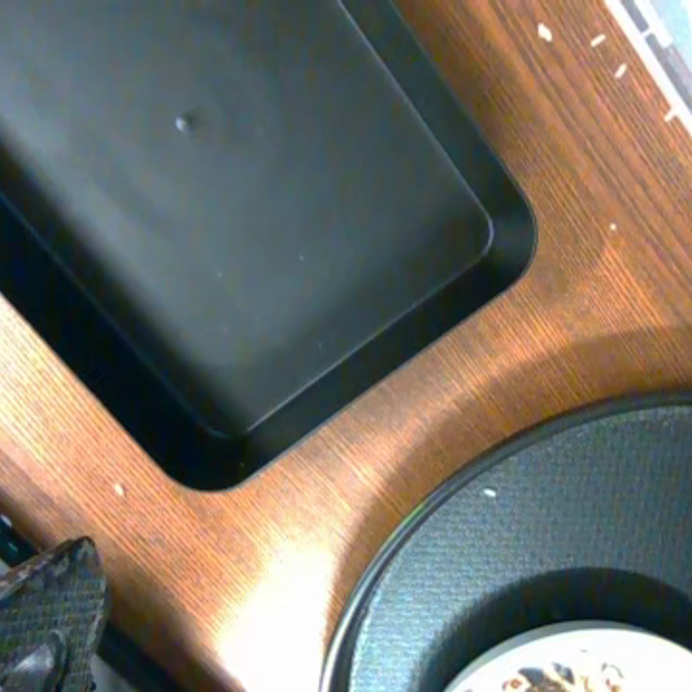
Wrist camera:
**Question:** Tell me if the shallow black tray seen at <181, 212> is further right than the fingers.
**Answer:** No.

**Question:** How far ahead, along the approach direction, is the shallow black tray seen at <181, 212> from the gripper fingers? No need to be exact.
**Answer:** 21 cm.

